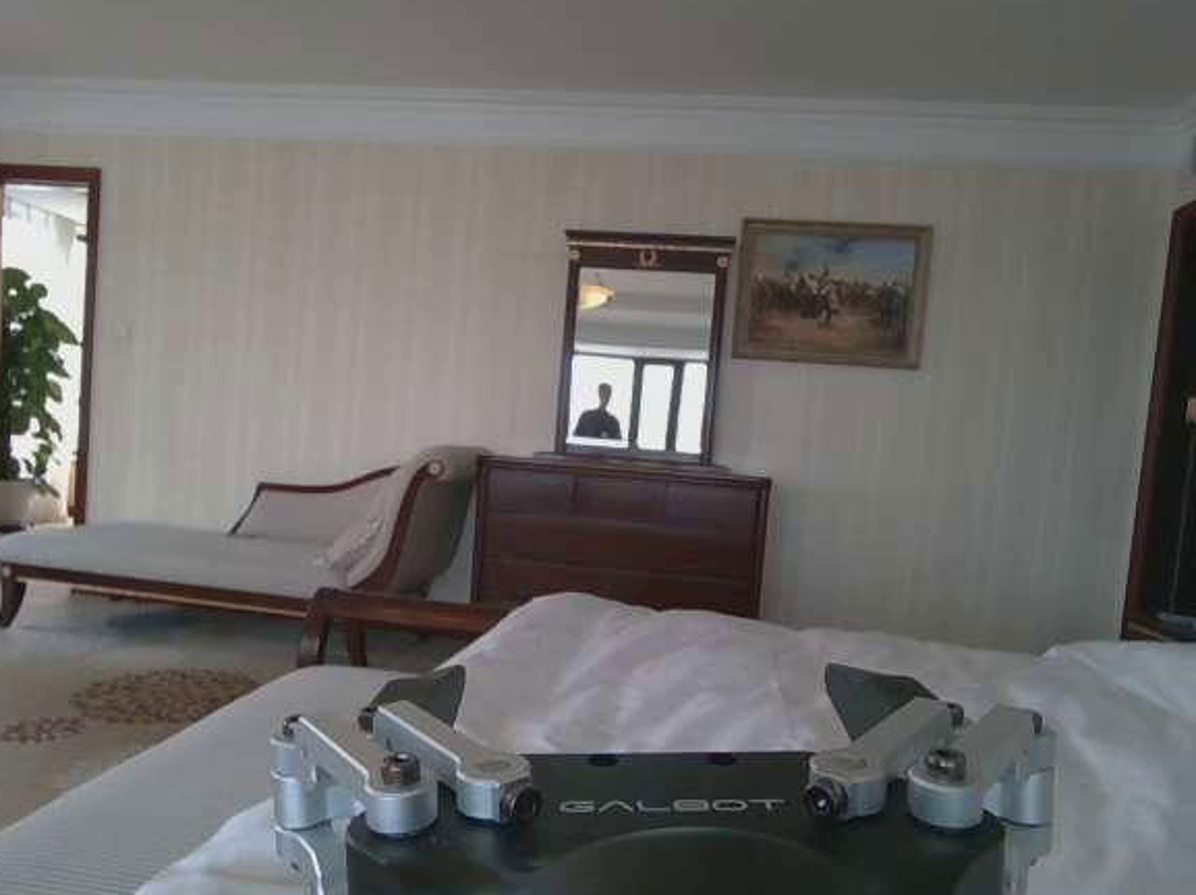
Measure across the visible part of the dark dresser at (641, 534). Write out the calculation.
Physical size ≈ 111.6 cm
Endpoints: (477, 525), (763, 542)
Size in pixels = √((763 − 477)² + (542 − 525)²) = 287 px
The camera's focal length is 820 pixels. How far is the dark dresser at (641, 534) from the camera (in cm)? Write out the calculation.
Depth = focal length × physical size ÷ size in pixels = 820 × 111.6 ÷ 287 = 318.9 cm
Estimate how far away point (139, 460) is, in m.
3.908
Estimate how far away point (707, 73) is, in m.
3.253
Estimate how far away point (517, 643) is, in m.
1.299
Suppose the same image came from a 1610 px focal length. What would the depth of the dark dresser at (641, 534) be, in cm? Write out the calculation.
Depth = focal length × physical size ÷ size in pixels = 1610 × 111.6 ÷ 287 = 626.0 cm
